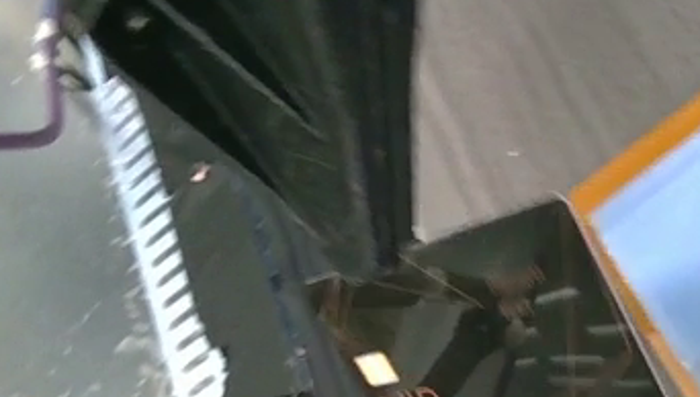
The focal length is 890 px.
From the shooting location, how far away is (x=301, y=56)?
0.18m

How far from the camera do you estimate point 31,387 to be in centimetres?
44.6

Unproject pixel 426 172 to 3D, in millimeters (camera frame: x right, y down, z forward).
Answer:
(30, -9, 340)

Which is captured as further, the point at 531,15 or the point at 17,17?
the point at 17,17

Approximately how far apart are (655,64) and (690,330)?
93 millimetres

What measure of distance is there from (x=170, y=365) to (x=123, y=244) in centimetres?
6.9

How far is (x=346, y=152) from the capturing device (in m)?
0.18

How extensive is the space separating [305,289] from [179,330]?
70 mm

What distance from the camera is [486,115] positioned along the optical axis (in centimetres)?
33.0

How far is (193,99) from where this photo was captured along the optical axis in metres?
0.20

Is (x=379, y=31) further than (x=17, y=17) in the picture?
No

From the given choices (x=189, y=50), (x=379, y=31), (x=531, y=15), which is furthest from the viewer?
(x=531, y=15)

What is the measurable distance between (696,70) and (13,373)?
0.35 metres

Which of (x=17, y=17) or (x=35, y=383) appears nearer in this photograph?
(x=35, y=383)

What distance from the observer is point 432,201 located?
1.100 feet

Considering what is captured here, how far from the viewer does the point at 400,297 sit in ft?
0.67

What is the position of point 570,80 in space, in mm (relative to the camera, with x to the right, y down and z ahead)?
(78, -41, 314)

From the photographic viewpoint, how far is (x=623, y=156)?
289 millimetres

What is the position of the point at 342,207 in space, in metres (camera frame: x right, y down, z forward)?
(-0.001, 0.002, 0.191)

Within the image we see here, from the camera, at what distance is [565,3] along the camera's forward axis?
1.058ft

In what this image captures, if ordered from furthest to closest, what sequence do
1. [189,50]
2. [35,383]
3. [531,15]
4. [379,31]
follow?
[35,383] > [531,15] > [189,50] > [379,31]

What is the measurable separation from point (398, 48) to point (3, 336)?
1.176ft

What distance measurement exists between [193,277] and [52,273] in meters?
0.10
